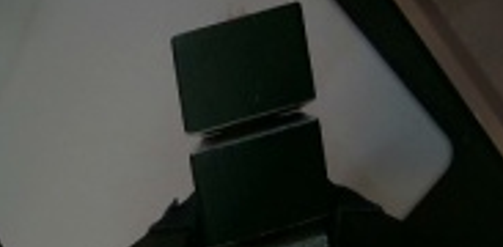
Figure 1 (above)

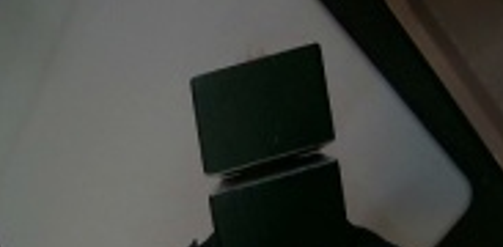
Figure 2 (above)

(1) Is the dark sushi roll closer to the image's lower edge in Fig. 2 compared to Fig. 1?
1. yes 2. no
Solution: 1
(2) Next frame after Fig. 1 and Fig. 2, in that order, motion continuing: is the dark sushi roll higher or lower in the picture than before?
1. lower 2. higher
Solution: 1
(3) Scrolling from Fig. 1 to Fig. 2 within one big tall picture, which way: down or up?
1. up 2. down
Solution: 1
